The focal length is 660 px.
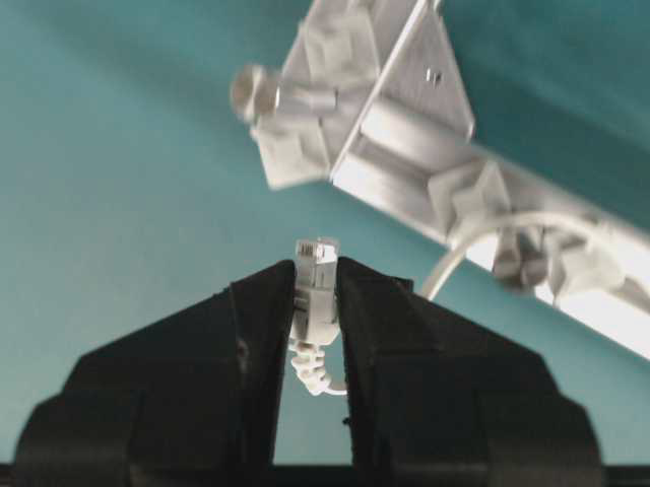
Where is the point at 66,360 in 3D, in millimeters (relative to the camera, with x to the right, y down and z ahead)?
(-108, 46, 279)

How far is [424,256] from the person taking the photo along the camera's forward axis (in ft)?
0.751

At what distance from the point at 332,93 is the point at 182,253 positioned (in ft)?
0.320

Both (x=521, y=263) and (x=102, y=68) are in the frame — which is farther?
(x=102, y=68)

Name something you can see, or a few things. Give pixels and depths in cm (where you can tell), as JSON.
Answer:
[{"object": "small white plug", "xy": [317, 288], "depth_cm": 15.9}, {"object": "cable", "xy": [468, 240]}]

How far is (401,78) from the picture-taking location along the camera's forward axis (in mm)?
195

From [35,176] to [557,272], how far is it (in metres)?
0.206

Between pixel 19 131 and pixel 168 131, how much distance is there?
6.8cm

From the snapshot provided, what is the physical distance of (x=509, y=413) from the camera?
75 mm

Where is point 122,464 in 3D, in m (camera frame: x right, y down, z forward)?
(-0.020, 0.022, 0.067)

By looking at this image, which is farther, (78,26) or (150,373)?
(78,26)

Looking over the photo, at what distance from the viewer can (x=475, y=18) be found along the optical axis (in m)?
0.211

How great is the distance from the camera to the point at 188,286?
0.257 m

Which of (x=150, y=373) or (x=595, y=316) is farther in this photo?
(x=595, y=316)

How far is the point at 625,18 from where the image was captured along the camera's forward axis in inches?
7.83

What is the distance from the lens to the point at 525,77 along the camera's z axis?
20.9 cm

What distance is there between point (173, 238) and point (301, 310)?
112mm

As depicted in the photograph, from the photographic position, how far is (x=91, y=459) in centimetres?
6.8
